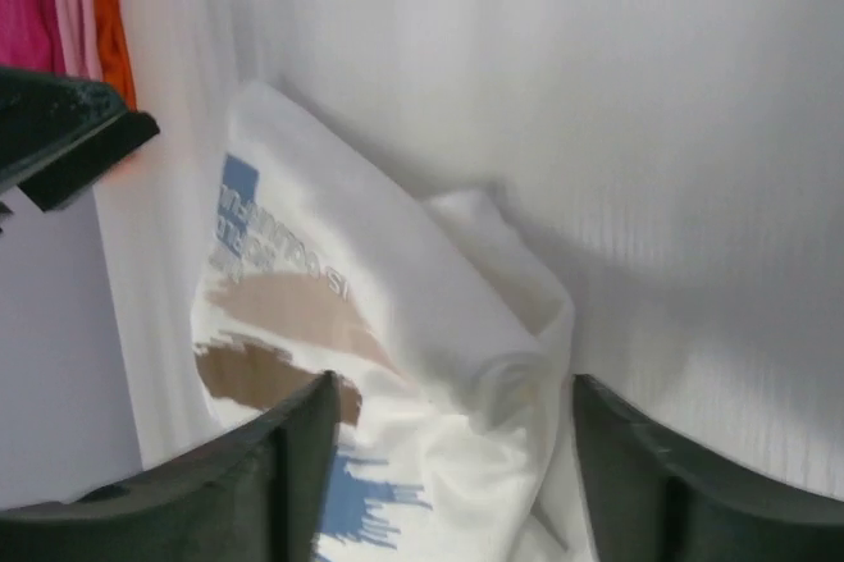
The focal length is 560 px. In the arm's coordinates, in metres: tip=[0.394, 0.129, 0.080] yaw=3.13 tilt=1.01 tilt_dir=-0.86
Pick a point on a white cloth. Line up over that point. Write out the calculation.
White cloth: pixel (395, 293)
Spot straight below the gripper: (534, 364)
Offset right in the image ≈ -0.054 m
Offset up in the image ≈ 0.017 m
Image right, in the arm's axes = (cos(yaw), sin(yaw)) = (cos(3.13), sin(3.13)) = (-1.000, 0.012)
Image up, in the arm's axes = (-sin(yaw), cos(yaw)) = (-0.012, -1.000)
Move = offset right × image right + offset up × image up = -0.054 × (-1.000, 0.012) + 0.017 × (-0.012, -1.000) = (0.054, -0.018) m
New position = tip + move = (0.394, 0.129) + (0.054, -0.018) = (0.448, 0.111) m
Length of the move = √(0.054² + (-0.018)²) = 0.057 m
Lined up before moving (within 0.02 m)? 0.057 ≥ 0.02, so no
